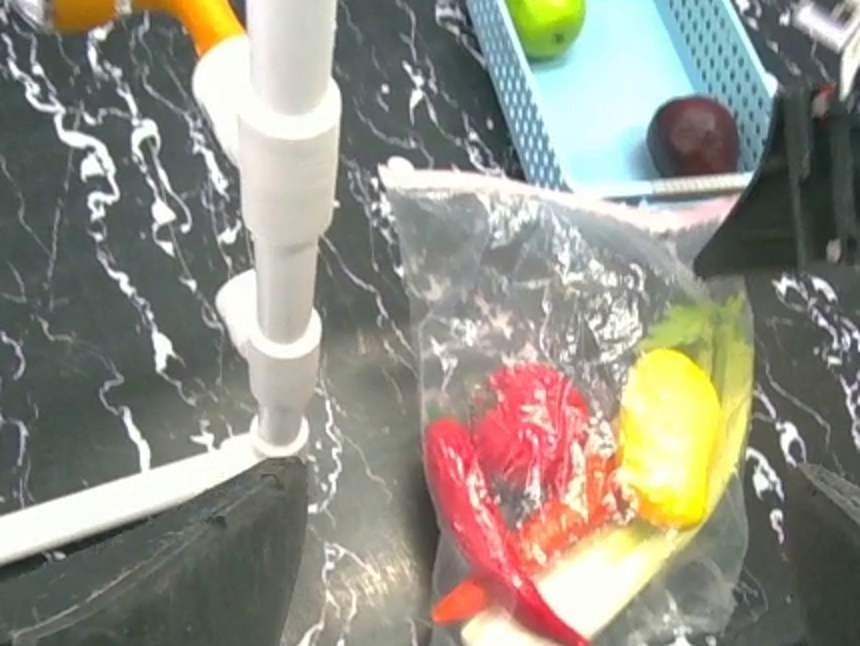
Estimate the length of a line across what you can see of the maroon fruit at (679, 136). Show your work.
Real size ≈ 7.3 cm
Edges: (646, 139), (736, 132)
Apparent size = sqrt((736 - 646)^2 + (139 - 132)^2) = 90 px
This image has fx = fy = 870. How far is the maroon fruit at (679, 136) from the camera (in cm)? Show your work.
Depth = focal length * real size / apparent size = 870 * 7.3 / 90 = 70.6 cm
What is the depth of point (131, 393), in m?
0.552
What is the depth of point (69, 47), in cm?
65.4
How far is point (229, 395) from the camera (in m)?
0.568
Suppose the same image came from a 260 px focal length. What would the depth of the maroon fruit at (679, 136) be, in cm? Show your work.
Depth = focal length * real size / apparent size = 260 * 7.3 / 90 = 21.1 cm
